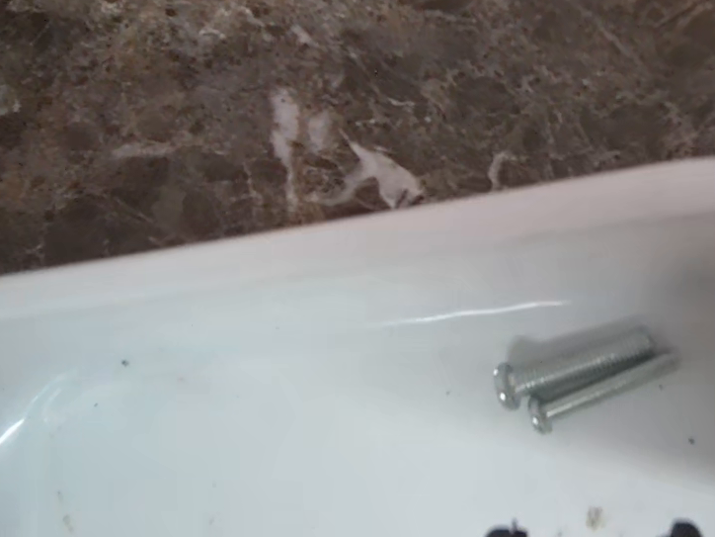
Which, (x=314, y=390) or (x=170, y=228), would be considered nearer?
(x=314, y=390)

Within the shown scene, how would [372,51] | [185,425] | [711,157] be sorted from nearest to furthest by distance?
[711,157], [372,51], [185,425]

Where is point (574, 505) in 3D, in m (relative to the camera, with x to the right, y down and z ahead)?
(0.046, 0.047, 0.140)

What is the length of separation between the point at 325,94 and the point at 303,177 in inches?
0.76

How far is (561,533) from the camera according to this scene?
14.2cm

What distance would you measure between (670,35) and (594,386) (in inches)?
2.84

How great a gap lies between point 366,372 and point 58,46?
0.119m

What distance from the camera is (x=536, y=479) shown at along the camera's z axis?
144 mm

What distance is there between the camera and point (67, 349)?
7.97 inches

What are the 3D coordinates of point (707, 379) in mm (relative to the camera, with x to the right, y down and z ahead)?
(70, 22, 126)

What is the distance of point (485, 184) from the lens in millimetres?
149

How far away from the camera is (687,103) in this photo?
12.6 centimetres

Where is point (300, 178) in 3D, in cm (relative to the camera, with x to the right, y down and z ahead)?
(-1.2, -2.1, 17.3)

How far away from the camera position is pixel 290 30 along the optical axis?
0.567 ft

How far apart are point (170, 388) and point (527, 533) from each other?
0.093 metres

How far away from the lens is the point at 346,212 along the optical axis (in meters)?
0.167

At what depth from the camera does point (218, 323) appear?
0.182 meters

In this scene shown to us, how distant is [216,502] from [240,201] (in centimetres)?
6.7

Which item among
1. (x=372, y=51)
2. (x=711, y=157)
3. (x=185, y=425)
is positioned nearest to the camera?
(x=711, y=157)

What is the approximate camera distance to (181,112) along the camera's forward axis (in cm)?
18.9

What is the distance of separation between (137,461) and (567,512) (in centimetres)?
10.7

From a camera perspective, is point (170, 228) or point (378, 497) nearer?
point (378, 497)

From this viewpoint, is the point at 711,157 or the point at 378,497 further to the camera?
the point at 378,497
